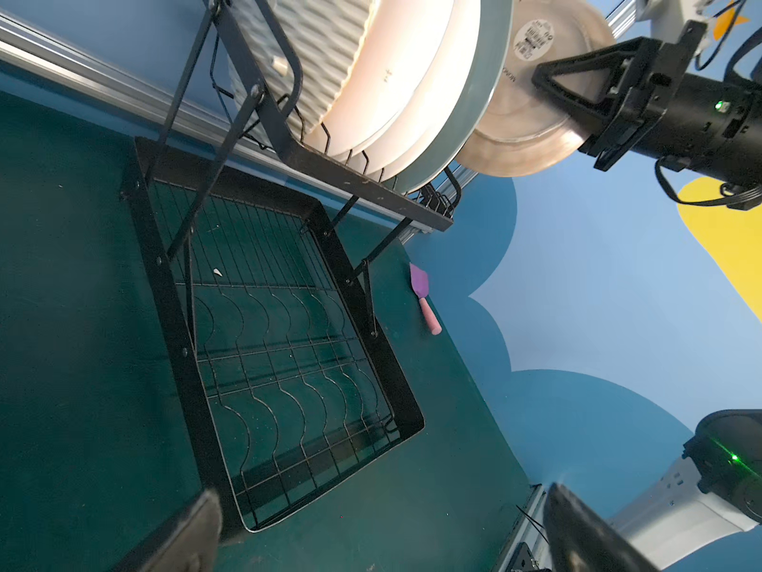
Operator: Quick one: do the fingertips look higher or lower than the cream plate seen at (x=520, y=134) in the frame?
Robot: lower
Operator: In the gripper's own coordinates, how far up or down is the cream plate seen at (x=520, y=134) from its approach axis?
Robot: up: 9.5 centimetres
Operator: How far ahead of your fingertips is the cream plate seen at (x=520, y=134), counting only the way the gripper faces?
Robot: 26.6 centimetres
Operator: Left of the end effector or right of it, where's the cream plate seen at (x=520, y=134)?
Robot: right
